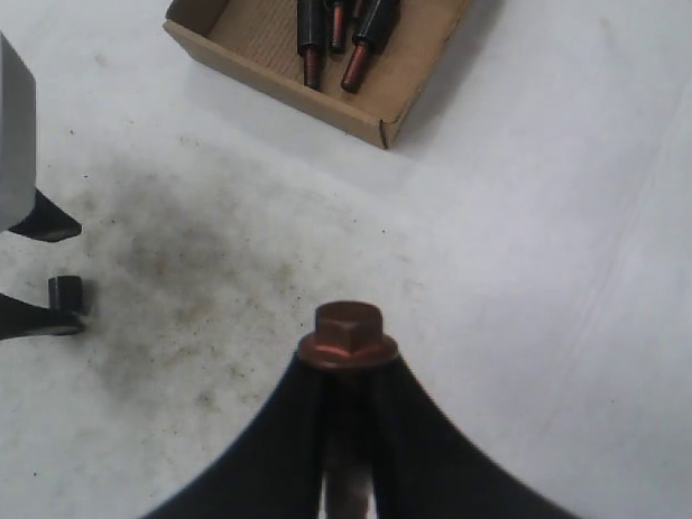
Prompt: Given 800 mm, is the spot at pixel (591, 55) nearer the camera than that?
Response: yes

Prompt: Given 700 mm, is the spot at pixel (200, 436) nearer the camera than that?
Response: yes

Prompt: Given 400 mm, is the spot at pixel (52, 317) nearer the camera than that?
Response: yes

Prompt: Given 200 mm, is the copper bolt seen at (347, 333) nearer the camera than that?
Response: yes

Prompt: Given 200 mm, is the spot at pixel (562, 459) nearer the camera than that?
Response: no

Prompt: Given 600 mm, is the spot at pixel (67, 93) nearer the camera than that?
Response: yes

